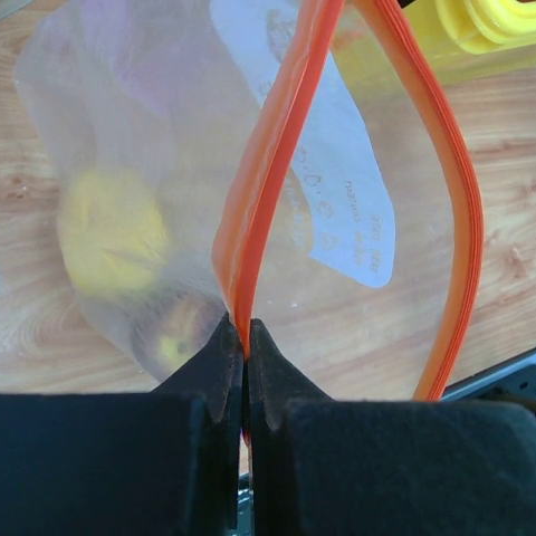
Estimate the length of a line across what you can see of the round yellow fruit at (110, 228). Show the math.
True size ≈ 9.6 cm
Endpoints: (96, 170), (127, 294)
Apparent size = sqrt((127 - 96)^2 + (294 - 170)^2) = 128 px
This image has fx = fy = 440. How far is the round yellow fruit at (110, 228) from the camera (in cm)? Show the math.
Depth = focal length * true size / apparent size = 440 * 9.6 / 128 = 33.0 cm
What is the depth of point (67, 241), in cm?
32.1
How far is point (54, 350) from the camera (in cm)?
32.4
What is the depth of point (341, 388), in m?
0.432
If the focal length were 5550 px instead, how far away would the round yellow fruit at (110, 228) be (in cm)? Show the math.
Depth = focal length * true size / apparent size = 5550 * 9.6 / 128 = 416.2 cm
